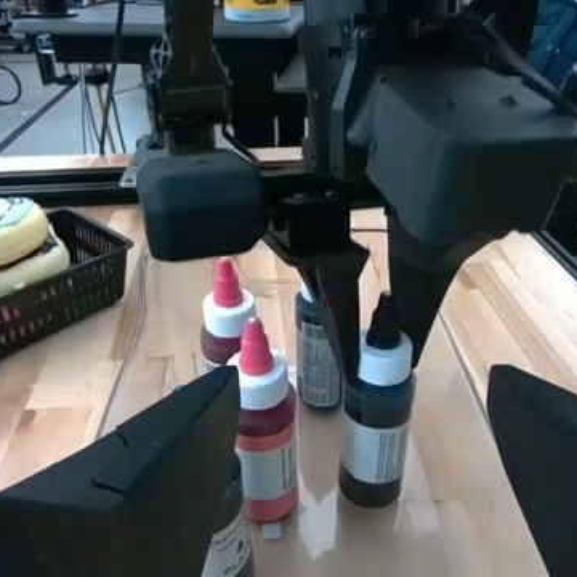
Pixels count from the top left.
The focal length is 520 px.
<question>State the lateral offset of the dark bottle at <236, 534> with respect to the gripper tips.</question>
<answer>Maybe 1.8 inches to the left.</answer>
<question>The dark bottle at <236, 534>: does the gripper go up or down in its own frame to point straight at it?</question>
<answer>Shift down.</answer>
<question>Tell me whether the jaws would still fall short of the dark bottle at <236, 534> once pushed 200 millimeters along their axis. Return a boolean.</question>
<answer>False</answer>
